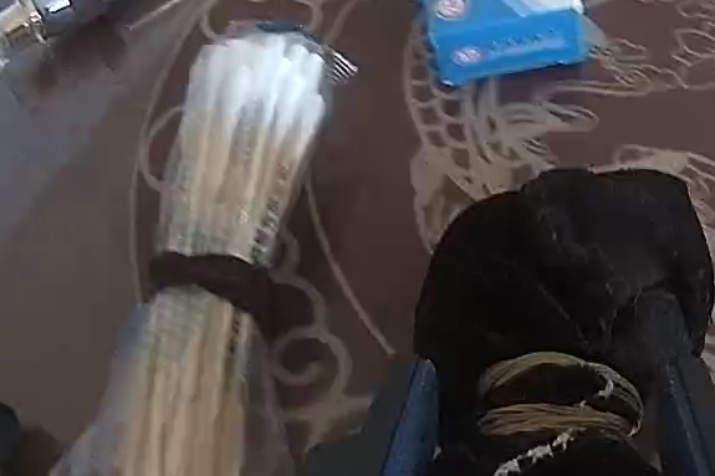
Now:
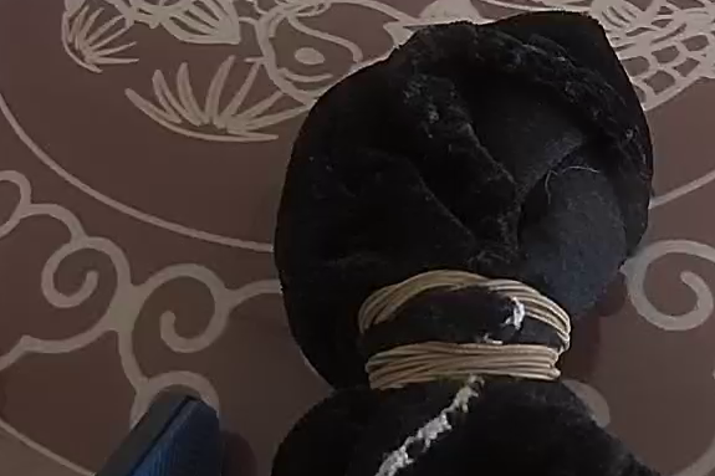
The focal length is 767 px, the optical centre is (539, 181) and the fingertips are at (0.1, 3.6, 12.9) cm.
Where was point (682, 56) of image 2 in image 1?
out of view
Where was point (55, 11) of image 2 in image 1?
[403, 194]
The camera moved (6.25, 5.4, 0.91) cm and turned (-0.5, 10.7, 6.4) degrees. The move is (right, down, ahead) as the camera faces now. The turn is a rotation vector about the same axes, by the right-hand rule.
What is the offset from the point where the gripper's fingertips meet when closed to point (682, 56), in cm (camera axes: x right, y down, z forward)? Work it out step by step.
In image 1: out of view, so can't triangulate
Estimated depth ≈ 17.0 cm
Right of the camera = (x - centre x) · depth / focal length = (682 - 539) · 17.0 / 767 = 3.2 cm
Down from the camera = (y - centre y) · depth / focal length = (56 - 181) · 17.0 / 767 = -2.8 cm
From the fingertips = (right, down, depth) - fingertips = (3.2, -2.8, 17.0) - (0.1, 3.6, 12.9) = (3.1, -6.4, 4.1) cm
Would the fingertips close on that exact spot? no
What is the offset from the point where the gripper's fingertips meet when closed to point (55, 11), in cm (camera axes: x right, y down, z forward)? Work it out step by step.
In image 1: (403, 194)
Lens distortion: too large to triangulate
Estimated depth ≈ 17.5 cm
Right of the camera ≈ -13.2 cm
Down from the camera ≈ -4.6 cm
From the fingertips = (right, down, depth) - fingertips = (-13.2, -4.6, 17.5) - (0.1, 3.6, 12.9) = (-13.3, -8.2, 4.6) cm
Would the fingertips close on that exact spot? no
